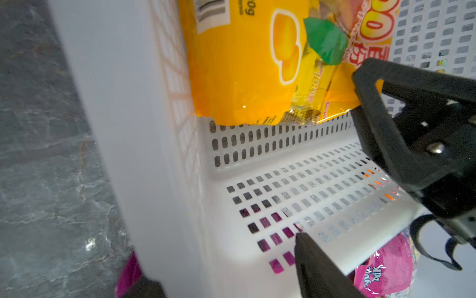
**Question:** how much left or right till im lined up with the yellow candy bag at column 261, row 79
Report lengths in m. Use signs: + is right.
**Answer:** +0.012

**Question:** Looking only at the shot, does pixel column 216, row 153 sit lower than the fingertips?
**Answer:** no

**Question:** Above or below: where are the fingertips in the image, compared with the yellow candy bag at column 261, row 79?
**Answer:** below

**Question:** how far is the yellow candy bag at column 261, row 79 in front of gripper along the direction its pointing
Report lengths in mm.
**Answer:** 39

